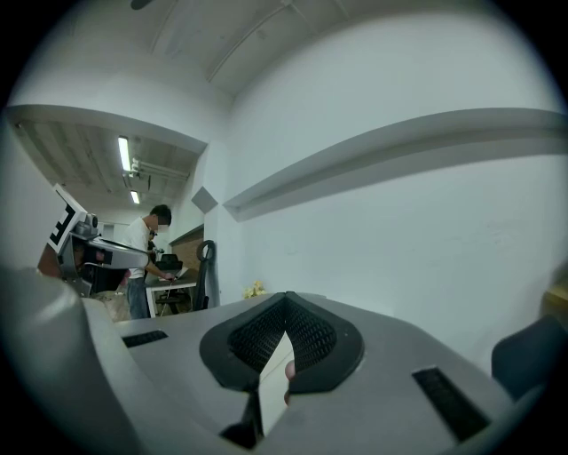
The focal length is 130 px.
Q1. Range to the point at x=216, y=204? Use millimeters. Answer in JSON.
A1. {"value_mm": 1106}

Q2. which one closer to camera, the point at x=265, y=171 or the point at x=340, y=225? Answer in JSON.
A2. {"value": "point at x=340, y=225"}

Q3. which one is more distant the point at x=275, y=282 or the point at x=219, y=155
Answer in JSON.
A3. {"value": "point at x=219, y=155"}

